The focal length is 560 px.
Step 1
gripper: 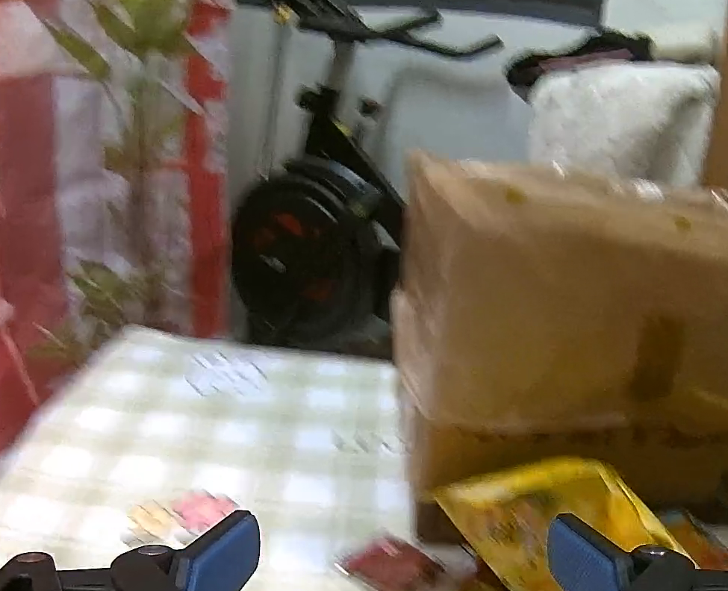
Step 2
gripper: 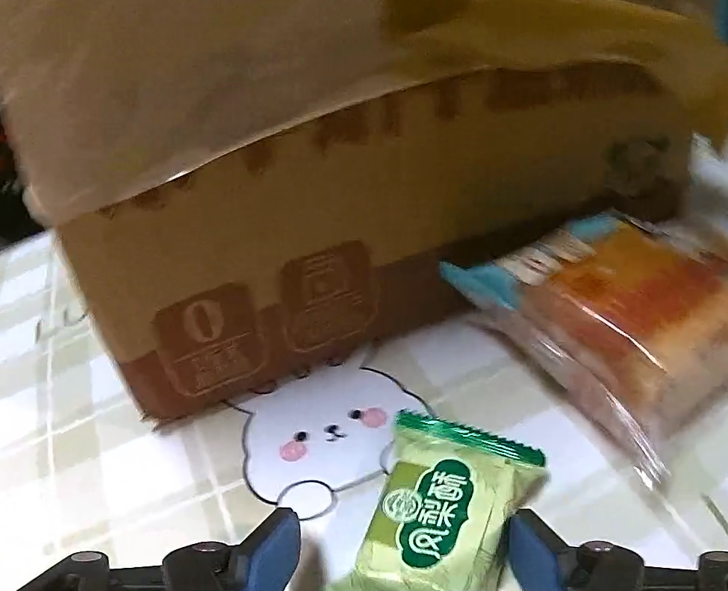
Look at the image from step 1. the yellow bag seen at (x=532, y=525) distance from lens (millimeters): 227
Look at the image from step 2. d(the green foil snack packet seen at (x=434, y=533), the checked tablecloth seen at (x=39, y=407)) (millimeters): 178
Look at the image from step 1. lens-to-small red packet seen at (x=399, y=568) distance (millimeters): 300
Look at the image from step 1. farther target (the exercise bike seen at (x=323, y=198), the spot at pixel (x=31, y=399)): exercise bike seen at (x=323, y=198)
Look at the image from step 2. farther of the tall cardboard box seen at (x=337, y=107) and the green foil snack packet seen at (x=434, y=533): tall cardboard box
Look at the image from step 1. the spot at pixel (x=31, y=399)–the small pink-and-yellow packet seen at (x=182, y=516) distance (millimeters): 596
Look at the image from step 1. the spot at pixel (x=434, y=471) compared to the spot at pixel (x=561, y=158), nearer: spot at pixel (x=434, y=471)
